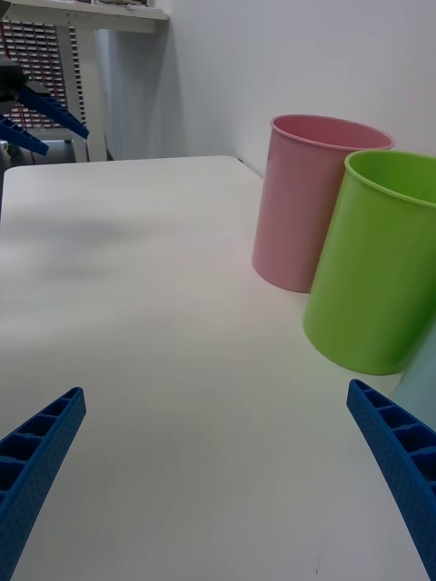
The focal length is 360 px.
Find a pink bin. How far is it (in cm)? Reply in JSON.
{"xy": [304, 168], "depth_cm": 44.1}
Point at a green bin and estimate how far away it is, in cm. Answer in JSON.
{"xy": [374, 285], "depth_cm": 36.1}
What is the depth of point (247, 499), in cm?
30.8
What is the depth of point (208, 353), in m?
0.438
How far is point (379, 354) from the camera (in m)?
0.408
